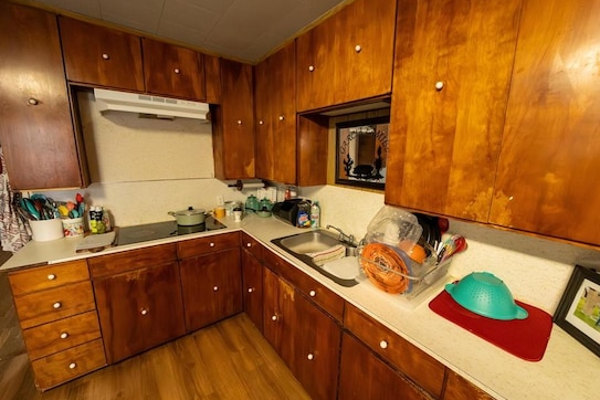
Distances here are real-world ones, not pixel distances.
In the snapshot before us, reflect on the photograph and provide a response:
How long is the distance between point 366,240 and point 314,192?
91 centimetres

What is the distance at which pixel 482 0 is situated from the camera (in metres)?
0.75

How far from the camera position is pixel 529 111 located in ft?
2.23

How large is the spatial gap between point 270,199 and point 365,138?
4.08 feet

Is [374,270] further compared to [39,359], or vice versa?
[39,359]

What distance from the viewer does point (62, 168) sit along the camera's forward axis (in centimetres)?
167

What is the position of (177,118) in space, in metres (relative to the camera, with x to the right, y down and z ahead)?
(-1.09, -0.73, 2.27)

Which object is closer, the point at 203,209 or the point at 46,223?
the point at 46,223

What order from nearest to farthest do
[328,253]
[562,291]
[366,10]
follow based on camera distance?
1. [562,291]
2. [366,10]
3. [328,253]

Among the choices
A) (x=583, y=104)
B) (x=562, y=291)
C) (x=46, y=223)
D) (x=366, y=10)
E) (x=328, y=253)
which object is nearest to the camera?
(x=583, y=104)

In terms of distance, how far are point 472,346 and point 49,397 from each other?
2.39 meters

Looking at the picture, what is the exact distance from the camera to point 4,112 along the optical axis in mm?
1510

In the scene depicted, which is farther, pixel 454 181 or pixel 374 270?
pixel 374 270

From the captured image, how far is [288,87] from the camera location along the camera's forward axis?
1.76 metres

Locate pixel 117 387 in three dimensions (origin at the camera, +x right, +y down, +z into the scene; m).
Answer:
(-1.17, 1.22, 1.64)

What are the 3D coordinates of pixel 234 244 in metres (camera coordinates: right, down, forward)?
(-0.54, 0.39, 2.10)

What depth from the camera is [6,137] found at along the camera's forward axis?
1.53 meters

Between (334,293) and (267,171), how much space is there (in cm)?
129

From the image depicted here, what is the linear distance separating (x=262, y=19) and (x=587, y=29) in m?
1.60

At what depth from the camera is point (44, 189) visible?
165cm

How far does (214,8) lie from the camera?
59.0 inches

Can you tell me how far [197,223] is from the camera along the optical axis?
7.09ft

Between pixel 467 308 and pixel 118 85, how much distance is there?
241 centimetres
